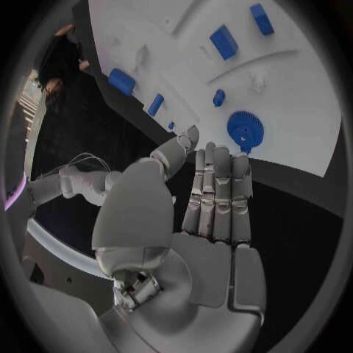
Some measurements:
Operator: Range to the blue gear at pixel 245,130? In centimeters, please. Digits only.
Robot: 12.4
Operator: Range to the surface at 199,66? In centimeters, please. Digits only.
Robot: 9.2
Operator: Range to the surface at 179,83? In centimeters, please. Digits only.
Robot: 14.0
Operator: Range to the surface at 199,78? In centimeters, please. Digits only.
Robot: 10.9
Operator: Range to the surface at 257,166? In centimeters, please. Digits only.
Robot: 21.7
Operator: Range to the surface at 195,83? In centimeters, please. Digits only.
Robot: 12.5
